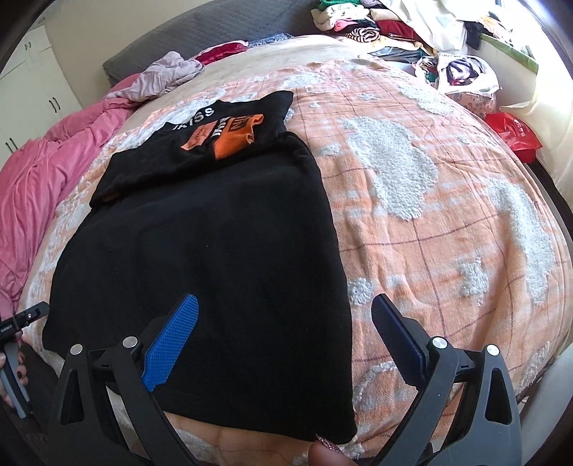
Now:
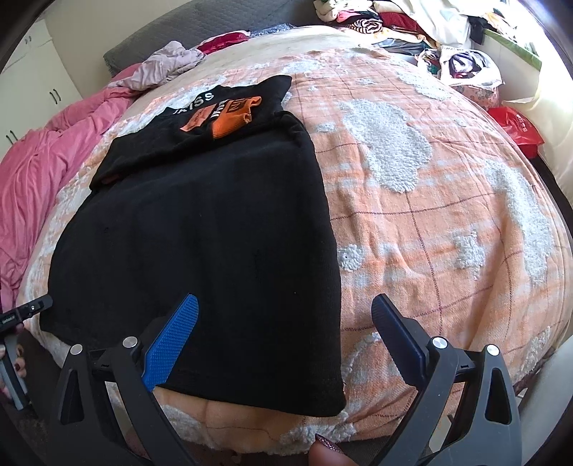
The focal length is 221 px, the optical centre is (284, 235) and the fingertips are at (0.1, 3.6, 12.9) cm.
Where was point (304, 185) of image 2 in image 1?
[311, 215]
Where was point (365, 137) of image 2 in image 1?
[371, 160]
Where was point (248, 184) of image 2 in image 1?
[254, 213]
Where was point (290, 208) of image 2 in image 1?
[298, 241]
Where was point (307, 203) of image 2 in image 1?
[315, 235]
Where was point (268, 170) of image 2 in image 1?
[274, 198]
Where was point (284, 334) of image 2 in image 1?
[296, 366]
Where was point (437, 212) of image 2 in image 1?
[443, 239]
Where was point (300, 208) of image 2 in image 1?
[309, 242]
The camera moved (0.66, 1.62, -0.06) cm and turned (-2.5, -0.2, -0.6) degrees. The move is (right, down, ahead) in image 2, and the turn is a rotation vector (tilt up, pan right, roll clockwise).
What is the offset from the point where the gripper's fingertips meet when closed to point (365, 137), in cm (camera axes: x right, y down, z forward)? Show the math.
Match in image 1: (371, 160)
Lens distortion: too large to triangulate
Estimated depth ≈ 19.2 cm
Right of the camera ≈ 8.0 cm
Down from the camera ≈ -9.7 cm
From the fingertips = (right, down, depth) - fingertips = (8.0, -9.7, 19.2) - (0.1, 3.6, 12.9) = (7.9, -13.3, 6.3) cm
Between the fingers? no
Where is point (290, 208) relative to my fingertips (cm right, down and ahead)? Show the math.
Match in image 1: (298, 241)
Lens distortion: small
Without the rotation = (298, 241) rotated by (2.5, 0.2, 0.6) degrees = (299, 232)
Disparity in y = 232 - 208 = 24 px
Pixels from centre = 232 - 235 = -3 px
Depth = (focal length × move down - pixels from centre × move ahead) / disparity = (221 × 1.62 - (-3) × (-0.06)) / 24 = (358.02 - 0.18) / 24 = 357.84 / 24 = 14.9 cm
Right of the camera = (x - centre x) × depth / focal length = (290 - 284) × 14.9 / 221 = 0.4 cm
Down from the camera = (y - centre y) × depth / focal length = (208 - 235) × 14.9 / 221 = -1.8 cm
From the fingertips = (right, down, depth) - fingertips = (0.4, -1.8, 14.9) - (0.1, 3.6, 12.9) = (0.3, -5.4, 2.0) cm
Between the fingers? no
